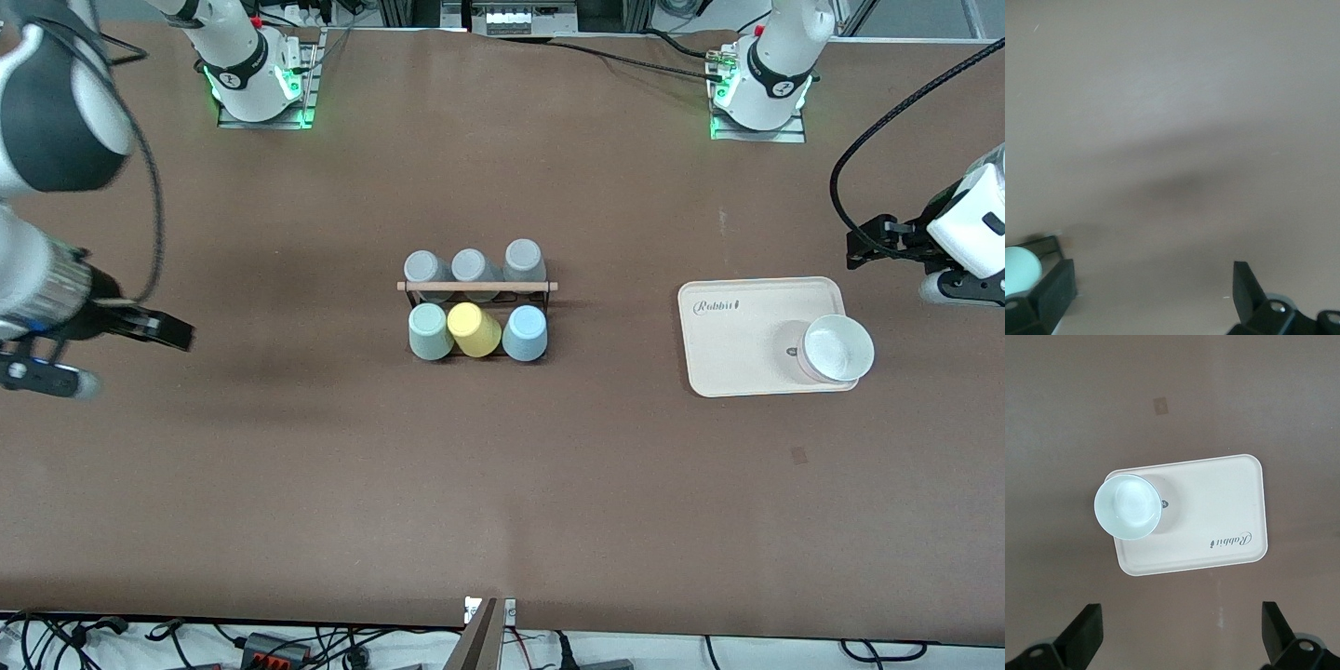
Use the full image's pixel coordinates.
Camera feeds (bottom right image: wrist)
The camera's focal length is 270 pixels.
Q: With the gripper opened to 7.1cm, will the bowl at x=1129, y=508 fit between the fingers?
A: no
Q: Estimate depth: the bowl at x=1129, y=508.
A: 52.0cm
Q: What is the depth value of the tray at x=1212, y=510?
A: 54.1cm
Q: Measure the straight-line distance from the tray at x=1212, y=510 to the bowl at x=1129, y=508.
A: 16.2cm
